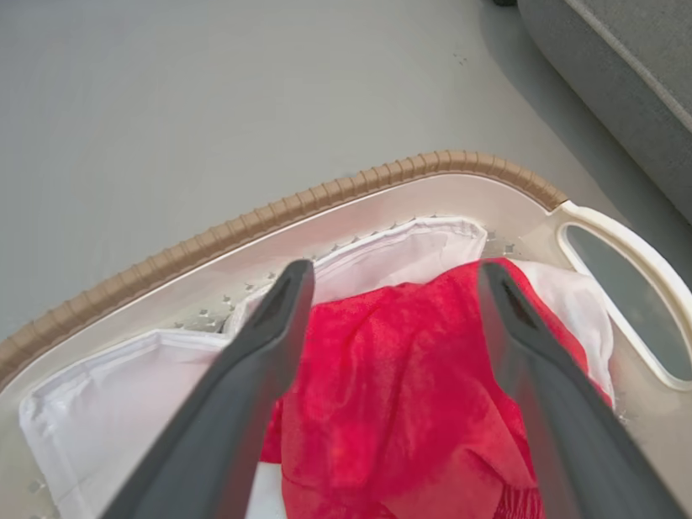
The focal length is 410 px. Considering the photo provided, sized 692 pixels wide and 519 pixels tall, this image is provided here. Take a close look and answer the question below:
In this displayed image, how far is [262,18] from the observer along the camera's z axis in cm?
43.1

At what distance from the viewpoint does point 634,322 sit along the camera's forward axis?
201mm

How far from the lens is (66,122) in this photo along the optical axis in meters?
0.364

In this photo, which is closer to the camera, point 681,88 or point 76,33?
point 681,88

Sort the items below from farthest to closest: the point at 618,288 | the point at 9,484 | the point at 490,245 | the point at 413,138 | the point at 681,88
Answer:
1. the point at 413,138
2. the point at 681,88
3. the point at 490,245
4. the point at 618,288
5. the point at 9,484

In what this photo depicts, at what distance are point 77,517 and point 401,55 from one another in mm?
452

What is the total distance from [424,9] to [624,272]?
40.5cm

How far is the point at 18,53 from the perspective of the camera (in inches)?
15.15

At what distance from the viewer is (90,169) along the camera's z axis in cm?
35.0

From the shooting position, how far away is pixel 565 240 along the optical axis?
0.689 ft

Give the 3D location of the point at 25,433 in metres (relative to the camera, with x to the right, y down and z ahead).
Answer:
(-0.118, 0.064, 0.159)

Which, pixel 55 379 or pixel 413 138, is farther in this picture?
pixel 413 138

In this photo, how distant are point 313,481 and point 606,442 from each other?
187 mm

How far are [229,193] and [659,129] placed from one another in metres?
0.364

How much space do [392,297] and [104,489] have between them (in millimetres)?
167

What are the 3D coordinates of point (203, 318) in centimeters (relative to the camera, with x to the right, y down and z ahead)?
(-6.6, 2.8, 20.1)

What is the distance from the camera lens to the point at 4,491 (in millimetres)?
154

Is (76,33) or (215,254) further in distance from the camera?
(76,33)

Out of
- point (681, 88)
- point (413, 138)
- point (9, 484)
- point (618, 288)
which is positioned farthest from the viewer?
point (413, 138)

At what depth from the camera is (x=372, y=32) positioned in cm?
44.2

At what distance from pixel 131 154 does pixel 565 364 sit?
37.7cm

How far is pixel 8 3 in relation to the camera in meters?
0.405

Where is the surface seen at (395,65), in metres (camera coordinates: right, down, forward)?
(0.054, -0.206, 0.428)
